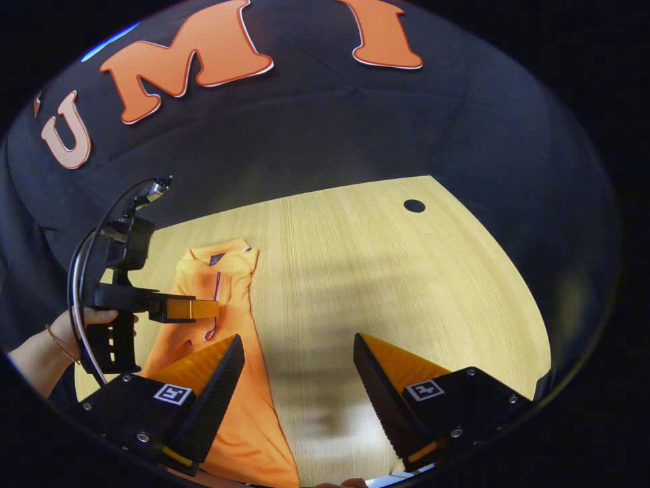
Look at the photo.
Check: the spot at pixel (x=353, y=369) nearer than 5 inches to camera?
No.
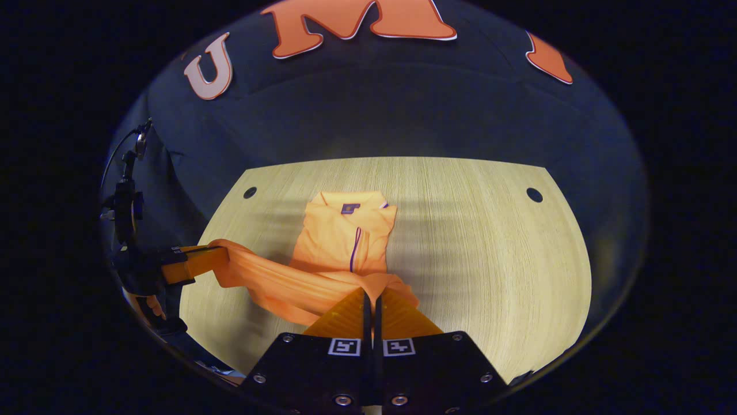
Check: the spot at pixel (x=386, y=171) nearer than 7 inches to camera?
No.
